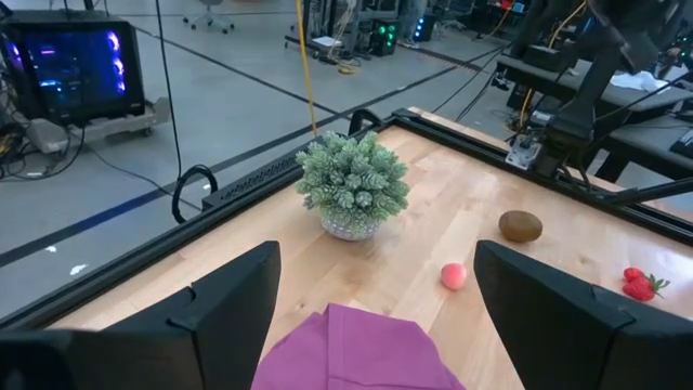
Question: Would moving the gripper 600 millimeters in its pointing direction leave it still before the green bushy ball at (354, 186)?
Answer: nope

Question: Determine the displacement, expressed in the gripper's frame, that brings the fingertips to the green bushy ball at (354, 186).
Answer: left 5 millimeters, then down 78 millimeters, then forward 311 millimeters

